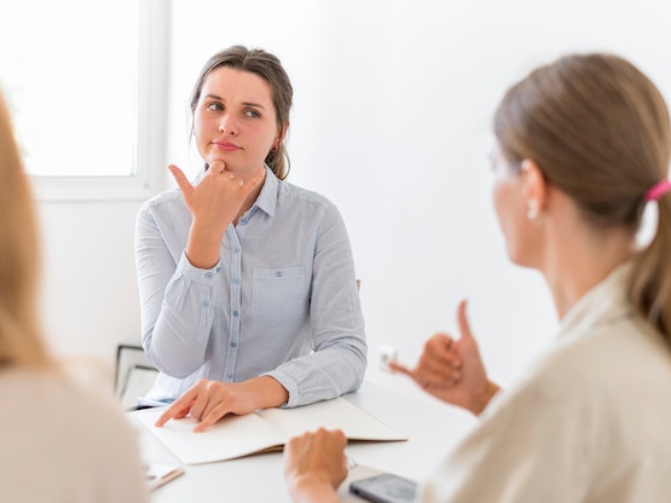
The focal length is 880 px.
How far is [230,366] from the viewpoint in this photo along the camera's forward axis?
73.3 inches

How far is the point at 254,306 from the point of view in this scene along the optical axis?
1872 millimetres

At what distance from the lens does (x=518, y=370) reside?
8.24 ft

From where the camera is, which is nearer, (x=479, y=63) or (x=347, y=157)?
(x=479, y=63)

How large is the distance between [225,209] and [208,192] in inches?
2.0

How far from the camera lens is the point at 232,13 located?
11.6 ft

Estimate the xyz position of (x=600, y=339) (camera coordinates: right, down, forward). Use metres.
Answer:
(0.27, 0.09, 0.90)

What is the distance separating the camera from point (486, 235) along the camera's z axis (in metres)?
2.60

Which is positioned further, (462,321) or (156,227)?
(156,227)

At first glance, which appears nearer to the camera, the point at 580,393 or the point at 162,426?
the point at 580,393

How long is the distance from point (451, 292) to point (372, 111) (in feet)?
2.27

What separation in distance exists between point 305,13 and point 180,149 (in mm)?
940

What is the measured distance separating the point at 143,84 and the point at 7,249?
322 centimetres

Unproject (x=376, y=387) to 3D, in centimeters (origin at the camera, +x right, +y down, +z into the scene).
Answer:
(8, 28, 180)

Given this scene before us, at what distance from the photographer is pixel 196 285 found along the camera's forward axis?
68.0 inches

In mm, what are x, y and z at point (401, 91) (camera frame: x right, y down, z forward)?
(218, -526, 2880)

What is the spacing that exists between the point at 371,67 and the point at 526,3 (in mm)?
677

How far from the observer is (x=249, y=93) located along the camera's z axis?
6.46 feet

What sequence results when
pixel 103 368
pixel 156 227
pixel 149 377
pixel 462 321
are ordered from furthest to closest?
pixel 149 377 → pixel 156 227 → pixel 462 321 → pixel 103 368

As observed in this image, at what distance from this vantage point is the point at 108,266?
380cm

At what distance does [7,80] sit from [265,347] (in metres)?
2.20

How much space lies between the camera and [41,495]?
746 mm

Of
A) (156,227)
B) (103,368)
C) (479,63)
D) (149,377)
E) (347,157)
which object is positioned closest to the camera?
(103,368)
